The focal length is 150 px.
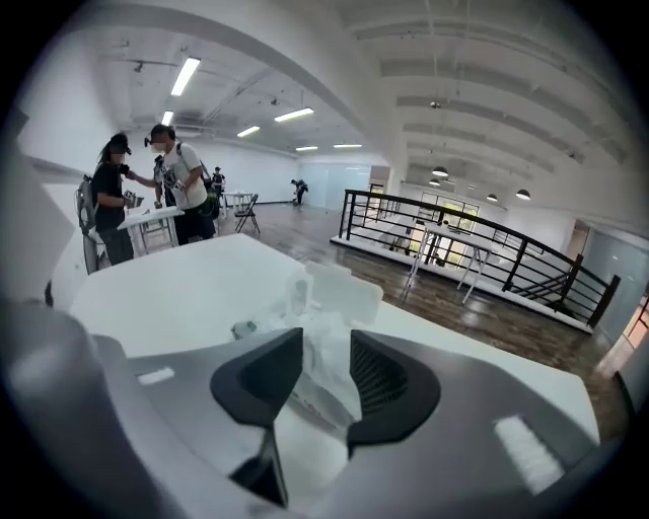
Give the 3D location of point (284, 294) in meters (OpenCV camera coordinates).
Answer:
(-0.077, 0.068, 0.272)

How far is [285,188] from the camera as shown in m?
5.315

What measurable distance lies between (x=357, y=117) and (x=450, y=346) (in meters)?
2.690

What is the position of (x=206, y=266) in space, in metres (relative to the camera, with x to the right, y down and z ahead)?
(-0.287, 0.021, 0.312)

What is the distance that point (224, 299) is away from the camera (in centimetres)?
23.3

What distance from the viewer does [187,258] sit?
0.321 meters

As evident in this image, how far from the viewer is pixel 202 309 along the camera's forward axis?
201 millimetres

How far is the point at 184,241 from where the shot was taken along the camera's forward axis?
4.044 feet

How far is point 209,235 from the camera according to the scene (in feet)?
4.323

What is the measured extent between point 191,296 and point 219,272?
91 mm

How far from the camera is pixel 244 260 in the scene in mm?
368

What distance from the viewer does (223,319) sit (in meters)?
0.194

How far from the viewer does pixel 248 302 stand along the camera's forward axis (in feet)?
0.781

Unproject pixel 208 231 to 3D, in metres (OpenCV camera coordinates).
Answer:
(-1.175, -0.258, 1.296)
